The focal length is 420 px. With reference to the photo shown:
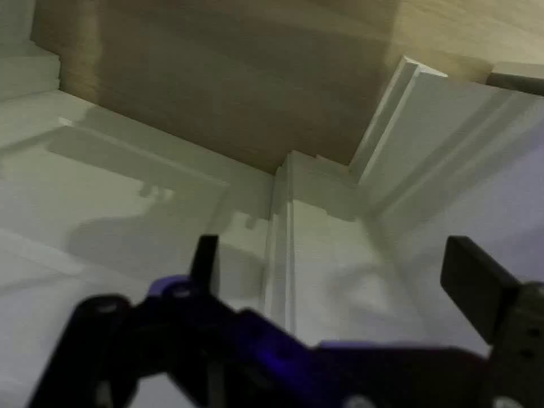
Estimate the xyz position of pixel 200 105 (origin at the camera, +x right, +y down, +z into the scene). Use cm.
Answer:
(-22.4, -30.6, 128.4)

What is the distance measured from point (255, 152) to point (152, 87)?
0.376 metres

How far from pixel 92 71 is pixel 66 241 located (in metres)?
0.801

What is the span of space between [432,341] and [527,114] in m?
0.349

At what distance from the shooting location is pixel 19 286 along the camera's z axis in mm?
527

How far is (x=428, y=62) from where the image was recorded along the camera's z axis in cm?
123.1

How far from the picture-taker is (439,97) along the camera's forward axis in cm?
93.9

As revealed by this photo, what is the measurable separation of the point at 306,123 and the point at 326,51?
0.214 meters

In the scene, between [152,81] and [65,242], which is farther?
[152,81]

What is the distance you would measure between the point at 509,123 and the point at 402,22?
683mm

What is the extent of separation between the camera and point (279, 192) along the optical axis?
109.0 cm

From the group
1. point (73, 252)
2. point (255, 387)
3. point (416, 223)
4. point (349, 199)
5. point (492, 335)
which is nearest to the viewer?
point (255, 387)

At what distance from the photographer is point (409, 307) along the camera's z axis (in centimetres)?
69.1

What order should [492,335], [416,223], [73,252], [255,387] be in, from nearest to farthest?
[255,387]
[492,335]
[73,252]
[416,223]

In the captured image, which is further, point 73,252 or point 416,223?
point 416,223

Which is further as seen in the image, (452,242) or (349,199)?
(349,199)

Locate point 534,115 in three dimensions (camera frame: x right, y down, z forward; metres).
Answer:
(0.360, -0.121, 0.593)

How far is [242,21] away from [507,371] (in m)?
1.260

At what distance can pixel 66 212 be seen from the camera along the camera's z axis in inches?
27.94

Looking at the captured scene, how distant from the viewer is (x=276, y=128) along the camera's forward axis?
1310 mm

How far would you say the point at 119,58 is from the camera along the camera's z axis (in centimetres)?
123.8

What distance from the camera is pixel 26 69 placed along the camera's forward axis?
1.114m

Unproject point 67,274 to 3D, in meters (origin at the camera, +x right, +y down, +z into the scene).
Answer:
(-0.292, 0.101, 0.580)
